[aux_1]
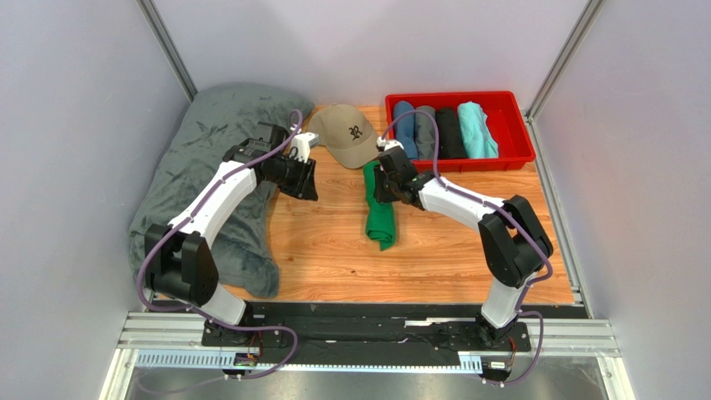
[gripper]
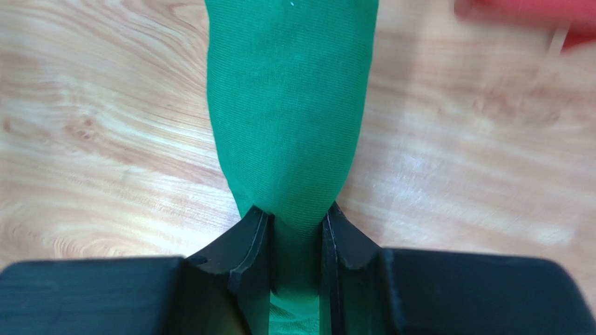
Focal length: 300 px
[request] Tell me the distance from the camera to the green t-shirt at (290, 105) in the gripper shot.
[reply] 10.6 cm
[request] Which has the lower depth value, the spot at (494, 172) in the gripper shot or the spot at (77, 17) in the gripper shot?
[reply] the spot at (494, 172) in the gripper shot
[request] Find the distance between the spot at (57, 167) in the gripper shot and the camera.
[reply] 24.5 cm
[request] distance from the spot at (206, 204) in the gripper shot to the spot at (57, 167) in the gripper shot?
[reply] 13.4 cm
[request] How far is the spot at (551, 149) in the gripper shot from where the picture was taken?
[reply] 17.8 cm
